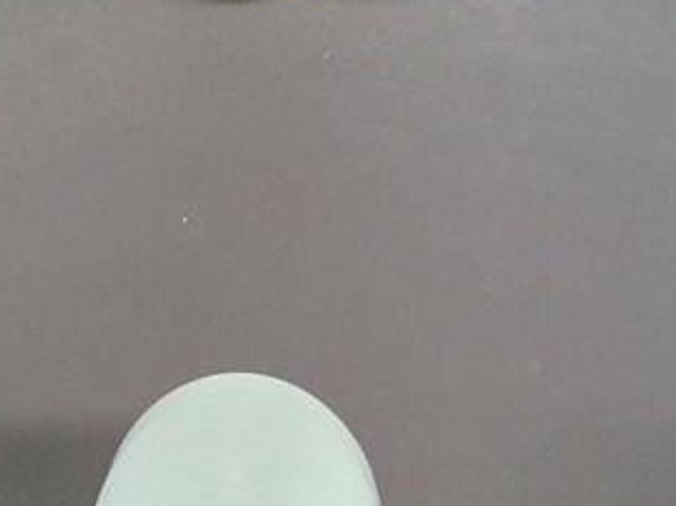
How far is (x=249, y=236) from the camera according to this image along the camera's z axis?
1.553 feet

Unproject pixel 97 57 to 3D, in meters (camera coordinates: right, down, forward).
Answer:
(-0.132, -0.106, 0.460)

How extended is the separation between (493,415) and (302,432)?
33.4cm

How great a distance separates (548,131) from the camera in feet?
1.58

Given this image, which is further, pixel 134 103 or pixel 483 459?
pixel 483 459

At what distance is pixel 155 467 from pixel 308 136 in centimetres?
32.9

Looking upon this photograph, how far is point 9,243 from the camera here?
464mm

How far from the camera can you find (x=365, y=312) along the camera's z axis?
48.2 centimetres

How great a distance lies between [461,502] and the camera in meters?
0.50

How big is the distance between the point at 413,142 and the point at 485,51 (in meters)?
0.06

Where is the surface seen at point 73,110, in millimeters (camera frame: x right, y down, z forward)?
(-146, -78, 461)

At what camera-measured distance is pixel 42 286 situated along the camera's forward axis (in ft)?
1.53

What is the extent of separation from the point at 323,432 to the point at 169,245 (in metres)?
0.30

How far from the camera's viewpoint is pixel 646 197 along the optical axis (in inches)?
19.21

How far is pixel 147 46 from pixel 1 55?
8.0 centimetres

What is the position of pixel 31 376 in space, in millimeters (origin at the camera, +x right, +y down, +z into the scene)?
(-178, 71, 471)

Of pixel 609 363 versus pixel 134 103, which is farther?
pixel 609 363

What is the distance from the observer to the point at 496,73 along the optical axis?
47.6cm

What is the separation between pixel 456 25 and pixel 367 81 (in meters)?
0.06

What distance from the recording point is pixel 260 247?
0.47 metres
